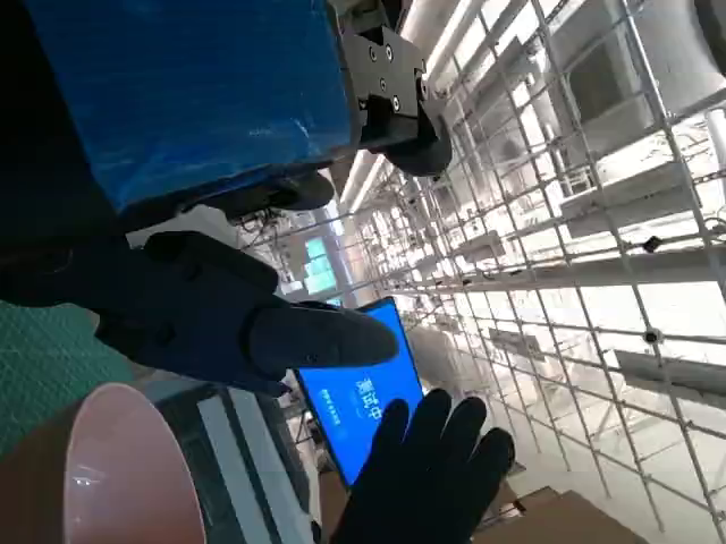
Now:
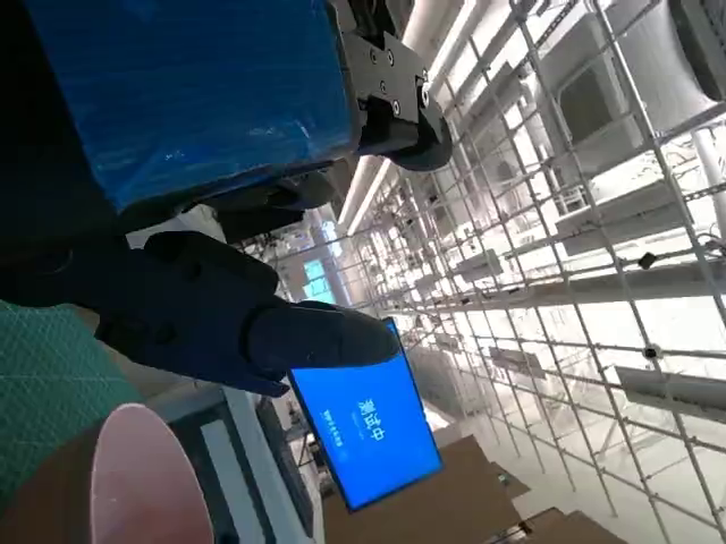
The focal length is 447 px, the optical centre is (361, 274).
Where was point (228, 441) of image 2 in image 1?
[226, 419]
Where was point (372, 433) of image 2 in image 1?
[370, 412]
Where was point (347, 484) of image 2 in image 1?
[345, 462]
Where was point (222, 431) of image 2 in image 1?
[220, 408]
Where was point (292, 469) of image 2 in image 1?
[290, 449]
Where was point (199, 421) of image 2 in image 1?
[195, 396]
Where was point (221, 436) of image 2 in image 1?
[219, 414]
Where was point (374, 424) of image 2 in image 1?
[372, 403]
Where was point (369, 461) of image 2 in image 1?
[366, 440]
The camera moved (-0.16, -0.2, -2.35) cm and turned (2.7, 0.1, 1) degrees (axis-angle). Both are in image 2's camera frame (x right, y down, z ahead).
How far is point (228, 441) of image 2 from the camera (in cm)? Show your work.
Same point in image 1: (226, 419)
Lens distortion: small
Without the rotation = (226, 419) rotated by (-2.7, -0.1, -1) degrees = (226, 445)
Shift in y = 445 - 441 = 4 px, too small to triangulate
Depth by eye: about 107.5 cm
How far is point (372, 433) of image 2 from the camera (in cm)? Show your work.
Same point in image 1: (370, 412)
Lens distortion: small
Without the rotation = (370, 412) rotated by (-2.7, -0.1, -1) degrees = (372, 435)
Shift in y = 435 - 433 = 2 px, too small to triangulate
Depth by eye: about 132.0 cm
